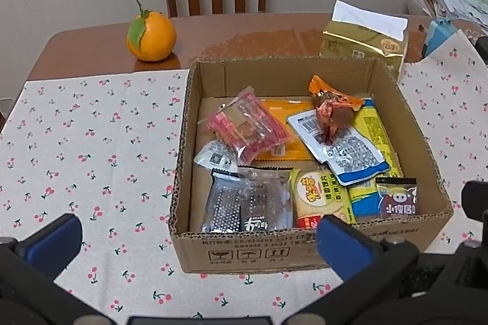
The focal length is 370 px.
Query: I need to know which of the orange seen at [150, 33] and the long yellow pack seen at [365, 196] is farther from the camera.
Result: orange
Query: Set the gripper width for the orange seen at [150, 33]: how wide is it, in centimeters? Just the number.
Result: 7.6
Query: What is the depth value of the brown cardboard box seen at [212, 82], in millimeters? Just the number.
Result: 473
